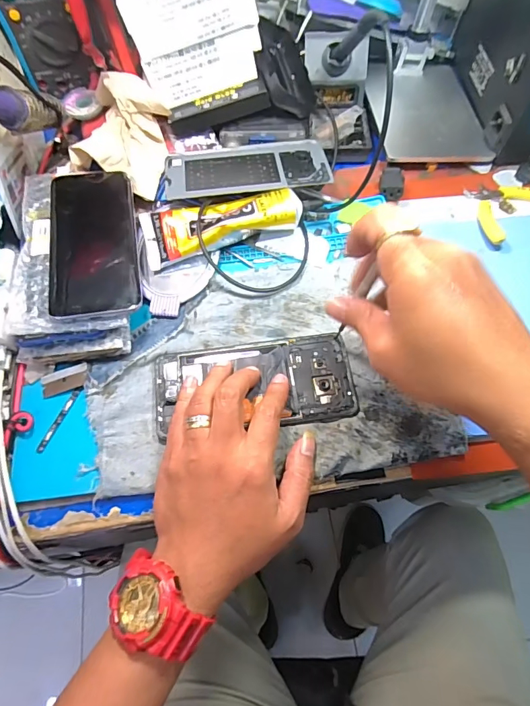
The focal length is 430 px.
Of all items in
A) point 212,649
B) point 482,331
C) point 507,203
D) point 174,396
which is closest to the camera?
point 482,331

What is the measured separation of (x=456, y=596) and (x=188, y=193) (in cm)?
53.9

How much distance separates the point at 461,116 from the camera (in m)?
0.48

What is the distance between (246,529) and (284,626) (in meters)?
0.86

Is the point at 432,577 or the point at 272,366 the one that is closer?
the point at 272,366

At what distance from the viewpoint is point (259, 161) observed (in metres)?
0.42

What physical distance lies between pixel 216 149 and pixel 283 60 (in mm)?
123

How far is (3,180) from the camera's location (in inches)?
14.44

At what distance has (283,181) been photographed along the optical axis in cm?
40.6

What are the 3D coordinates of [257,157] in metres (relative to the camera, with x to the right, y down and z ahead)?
(-0.008, -0.197, 0.429)

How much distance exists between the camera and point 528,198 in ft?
1.40

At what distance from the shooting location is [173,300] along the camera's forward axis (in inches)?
15.00

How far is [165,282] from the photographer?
38.7 cm

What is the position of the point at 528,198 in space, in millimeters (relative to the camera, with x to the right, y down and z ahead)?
(266, -155, 428)

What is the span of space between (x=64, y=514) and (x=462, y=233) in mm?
431

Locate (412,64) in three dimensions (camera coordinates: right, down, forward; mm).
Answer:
(173, -338, 499)

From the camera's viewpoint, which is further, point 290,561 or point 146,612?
point 290,561

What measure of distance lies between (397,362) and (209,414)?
0.456 feet

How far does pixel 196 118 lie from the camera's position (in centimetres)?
42.3

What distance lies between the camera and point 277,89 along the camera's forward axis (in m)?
0.41

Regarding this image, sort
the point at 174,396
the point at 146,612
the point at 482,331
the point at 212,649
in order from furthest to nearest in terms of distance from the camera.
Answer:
1. the point at 212,649
2. the point at 174,396
3. the point at 146,612
4. the point at 482,331

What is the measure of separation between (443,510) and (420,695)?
222mm

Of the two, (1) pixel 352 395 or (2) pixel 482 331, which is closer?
(2) pixel 482 331
